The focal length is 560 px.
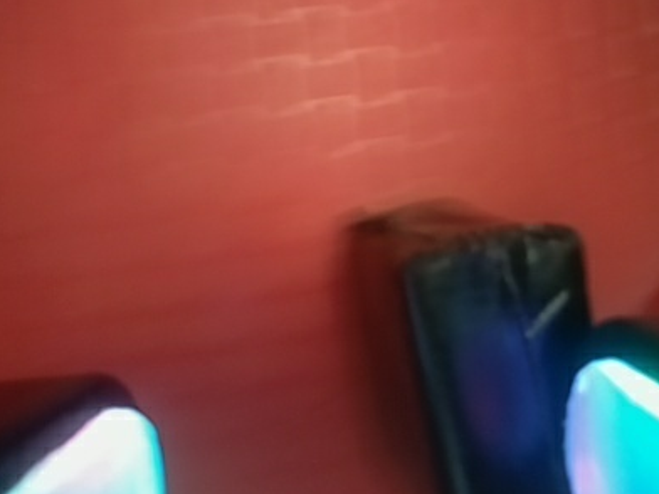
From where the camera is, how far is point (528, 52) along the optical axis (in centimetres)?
10.8

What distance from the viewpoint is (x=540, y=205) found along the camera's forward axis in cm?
11.2

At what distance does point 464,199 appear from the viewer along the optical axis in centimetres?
10.9

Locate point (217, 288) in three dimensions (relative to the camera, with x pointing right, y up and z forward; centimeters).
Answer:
(-2.1, -0.8, 10.5)

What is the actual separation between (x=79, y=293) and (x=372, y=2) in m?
0.076

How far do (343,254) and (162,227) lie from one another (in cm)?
3.4

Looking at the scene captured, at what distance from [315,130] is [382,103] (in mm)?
14

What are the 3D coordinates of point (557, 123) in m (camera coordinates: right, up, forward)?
(0.047, 0.025, 0.111)

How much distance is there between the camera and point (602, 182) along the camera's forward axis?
114mm

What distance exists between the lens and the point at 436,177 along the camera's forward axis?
0.108m

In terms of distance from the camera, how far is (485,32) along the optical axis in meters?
0.106

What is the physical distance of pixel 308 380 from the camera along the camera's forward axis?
4.32 inches

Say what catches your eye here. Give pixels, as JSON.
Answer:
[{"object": "black box", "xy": [495, 390]}]

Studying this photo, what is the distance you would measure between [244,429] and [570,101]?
9.3 cm

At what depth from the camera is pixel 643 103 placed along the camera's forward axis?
0.113 metres
